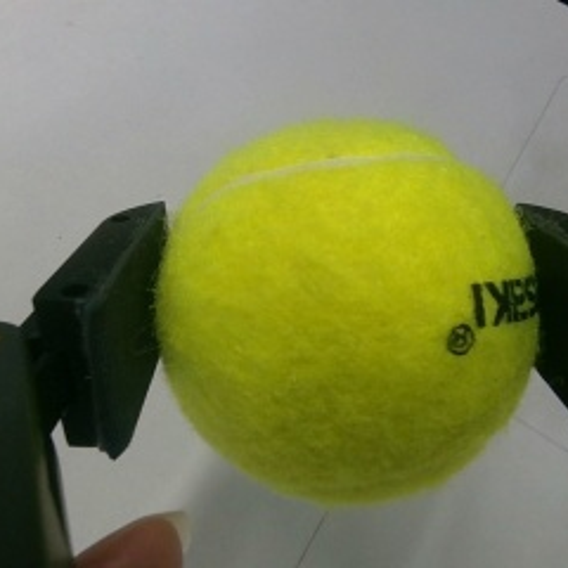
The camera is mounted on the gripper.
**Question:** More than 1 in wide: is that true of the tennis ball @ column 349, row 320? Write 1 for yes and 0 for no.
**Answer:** 1

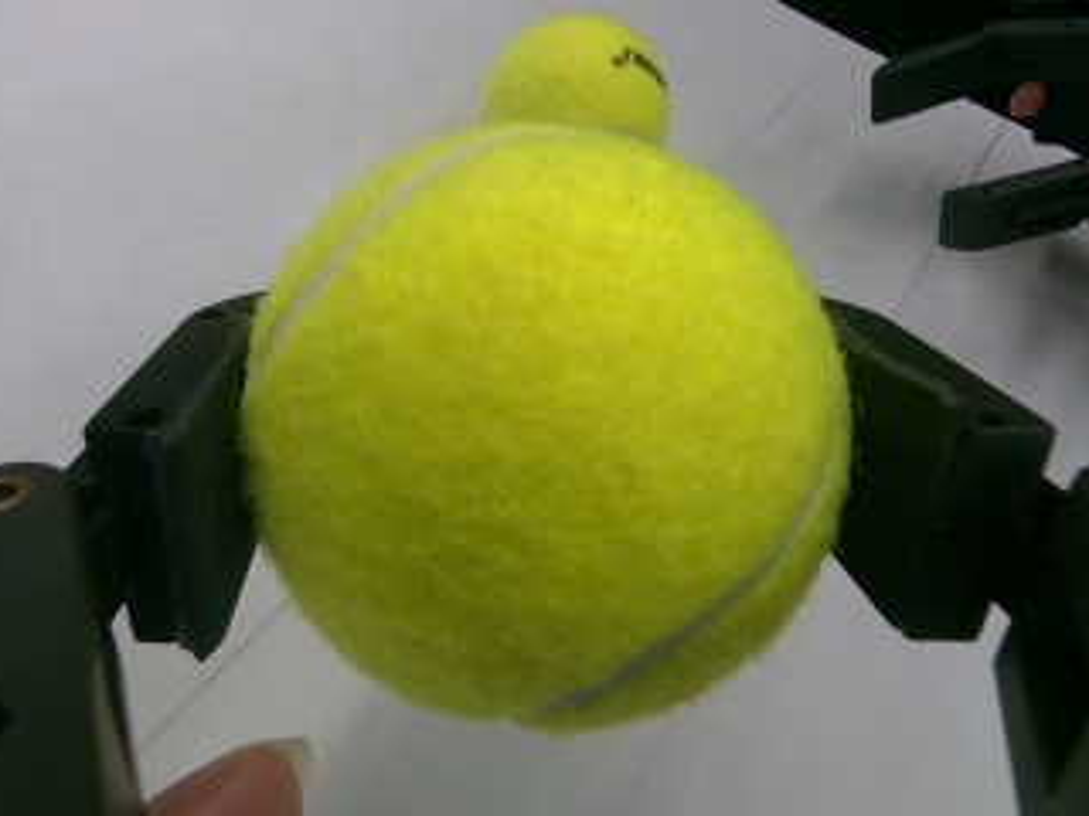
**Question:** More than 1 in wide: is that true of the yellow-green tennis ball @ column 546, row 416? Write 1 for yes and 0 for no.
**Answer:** 1

